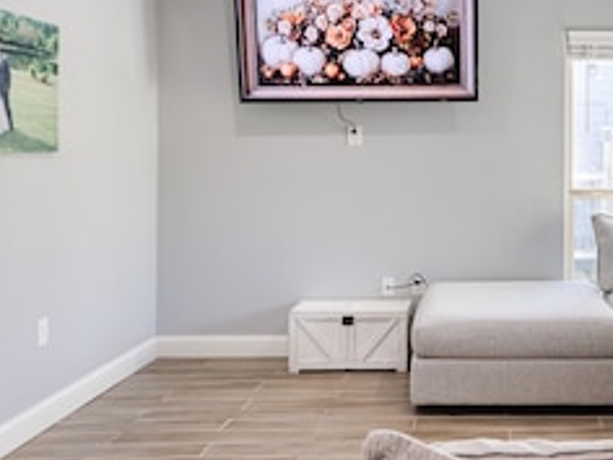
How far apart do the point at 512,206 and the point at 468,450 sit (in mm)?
3554

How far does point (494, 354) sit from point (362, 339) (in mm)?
1016

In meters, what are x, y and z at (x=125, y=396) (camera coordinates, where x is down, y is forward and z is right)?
(0.85, 4.37, -0.87)

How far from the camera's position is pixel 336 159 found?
477cm

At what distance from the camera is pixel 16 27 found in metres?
3.55

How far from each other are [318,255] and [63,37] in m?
1.89

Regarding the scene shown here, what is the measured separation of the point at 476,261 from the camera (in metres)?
4.63

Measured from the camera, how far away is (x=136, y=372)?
4782mm

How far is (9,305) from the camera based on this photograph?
3.67 meters

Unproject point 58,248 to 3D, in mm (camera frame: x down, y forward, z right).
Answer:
(61, 3995, -1114)

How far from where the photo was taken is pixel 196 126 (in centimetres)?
494

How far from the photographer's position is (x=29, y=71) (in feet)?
12.0

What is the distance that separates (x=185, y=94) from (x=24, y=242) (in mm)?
1571

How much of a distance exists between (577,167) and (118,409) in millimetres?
2950

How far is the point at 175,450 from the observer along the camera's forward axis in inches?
140

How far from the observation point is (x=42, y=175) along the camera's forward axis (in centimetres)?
383

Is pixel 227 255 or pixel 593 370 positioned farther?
pixel 227 255

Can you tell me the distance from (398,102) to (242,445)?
2200 millimetres

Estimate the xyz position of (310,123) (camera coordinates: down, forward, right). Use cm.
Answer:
(-69, 476, 6)

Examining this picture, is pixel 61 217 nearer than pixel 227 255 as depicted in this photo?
Yes
